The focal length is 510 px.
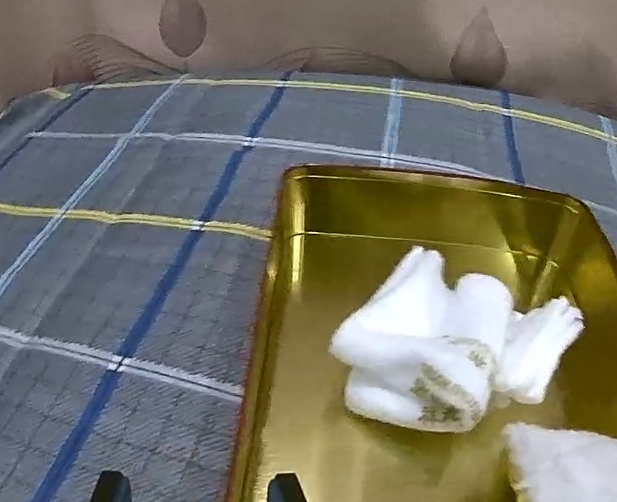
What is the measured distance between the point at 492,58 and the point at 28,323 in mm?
439

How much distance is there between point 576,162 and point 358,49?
0.726 ft

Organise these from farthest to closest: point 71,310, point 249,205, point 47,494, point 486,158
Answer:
1. point 486,158
2. point 249,205
3. point 71,310
4. point 47,494

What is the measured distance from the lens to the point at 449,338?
196mm

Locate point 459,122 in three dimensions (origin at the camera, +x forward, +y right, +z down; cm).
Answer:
(42.1, 13.4, -11.4)

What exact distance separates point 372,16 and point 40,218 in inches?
13.28

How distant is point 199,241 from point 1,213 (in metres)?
0.165

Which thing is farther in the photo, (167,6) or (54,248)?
(167,6)

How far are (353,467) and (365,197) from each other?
0.482ft

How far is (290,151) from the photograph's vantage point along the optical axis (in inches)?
14.76

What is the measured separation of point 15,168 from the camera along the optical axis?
37.8 centimetres

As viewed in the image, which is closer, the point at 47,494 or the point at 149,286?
the point at 47,494

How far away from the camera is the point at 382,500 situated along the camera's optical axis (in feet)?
0.598

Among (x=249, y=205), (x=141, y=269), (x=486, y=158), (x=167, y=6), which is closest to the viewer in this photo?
(x=141, y=269)

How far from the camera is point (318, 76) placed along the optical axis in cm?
47.8

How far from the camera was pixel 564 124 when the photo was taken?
0.427 meters

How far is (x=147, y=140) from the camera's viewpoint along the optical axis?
1.295ft

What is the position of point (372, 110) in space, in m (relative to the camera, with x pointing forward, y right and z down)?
(0.429, 0.059, -0.123)

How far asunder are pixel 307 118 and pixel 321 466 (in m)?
0.299

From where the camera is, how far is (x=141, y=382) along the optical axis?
0.219 metres

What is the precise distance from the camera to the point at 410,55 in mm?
454

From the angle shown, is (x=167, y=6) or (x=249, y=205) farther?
(x=167, y=6)

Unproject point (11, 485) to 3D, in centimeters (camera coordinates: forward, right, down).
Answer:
(17.1, -12.5, 9.8)
